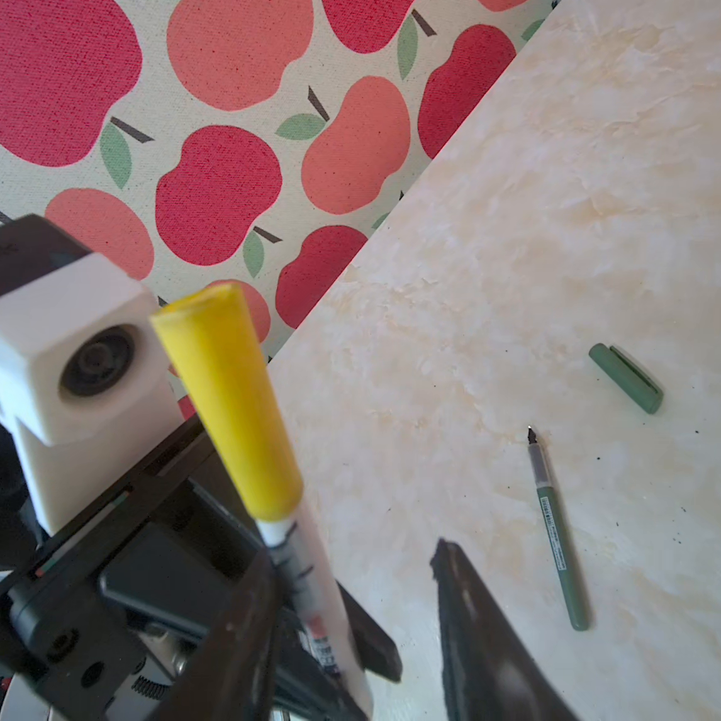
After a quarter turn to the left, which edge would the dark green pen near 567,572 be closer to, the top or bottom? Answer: top
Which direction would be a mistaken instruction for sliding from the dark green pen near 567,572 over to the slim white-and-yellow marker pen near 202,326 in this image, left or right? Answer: right
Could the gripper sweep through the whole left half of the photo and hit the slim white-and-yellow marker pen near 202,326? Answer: yes
